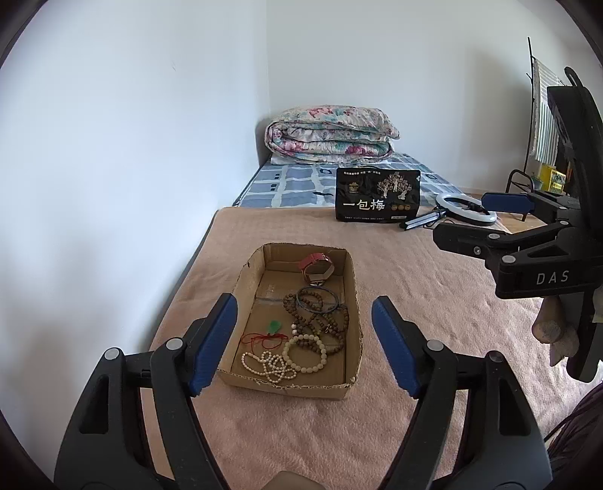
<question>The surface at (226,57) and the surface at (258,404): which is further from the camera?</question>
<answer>The surface at (226,57).</answer>
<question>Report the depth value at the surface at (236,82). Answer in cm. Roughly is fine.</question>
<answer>74 cm.</answer>
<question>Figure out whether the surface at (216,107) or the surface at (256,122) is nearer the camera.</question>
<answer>The surface at (216,107).</answer>
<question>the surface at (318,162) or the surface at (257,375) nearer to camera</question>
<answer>The surface at (257,375).</answer>
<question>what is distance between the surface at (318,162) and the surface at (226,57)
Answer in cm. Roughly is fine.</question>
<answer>74 cm.</answer>
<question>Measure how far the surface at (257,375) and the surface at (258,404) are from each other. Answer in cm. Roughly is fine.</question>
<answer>4 cm.</answer>
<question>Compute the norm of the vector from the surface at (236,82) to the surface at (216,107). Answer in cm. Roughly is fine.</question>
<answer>26 cm.</answer>
